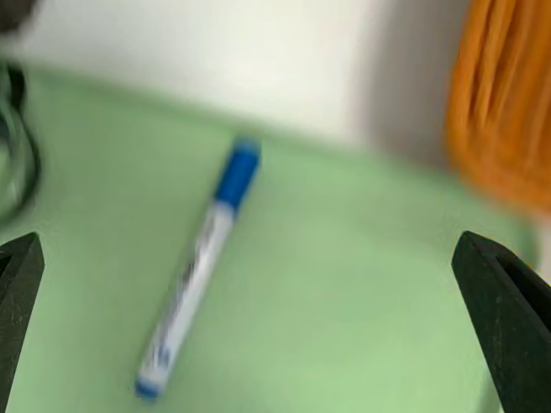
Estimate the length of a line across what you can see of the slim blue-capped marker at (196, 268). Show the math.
True span ~ 15.6 cm
Edge pixels: (142, 398), (251, 140)
Span in the image = sqrt((251 - 142)**2 + (398 - 140)**2) = 280 px
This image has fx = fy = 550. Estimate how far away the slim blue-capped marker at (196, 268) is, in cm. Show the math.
Distance from the camera = focal length * true span / span in the image = 550 * 15.6 / 280 = 30.6 cm
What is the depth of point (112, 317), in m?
0.31
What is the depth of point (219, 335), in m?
0.31
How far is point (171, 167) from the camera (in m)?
0.33
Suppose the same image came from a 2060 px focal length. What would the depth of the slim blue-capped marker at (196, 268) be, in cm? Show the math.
Distance from the camera = focal length * true span / span in the image = 2060 * 15.6 / 280 = 114.8 cm
